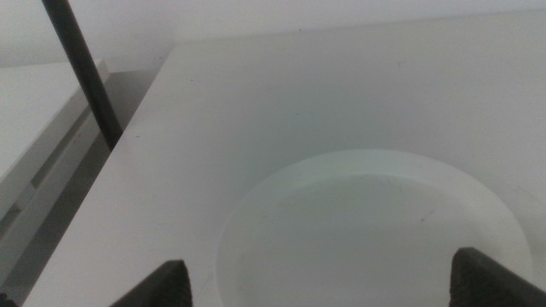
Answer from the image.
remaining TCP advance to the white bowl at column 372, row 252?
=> 142 mm
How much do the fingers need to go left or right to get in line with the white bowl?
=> right 37 mm
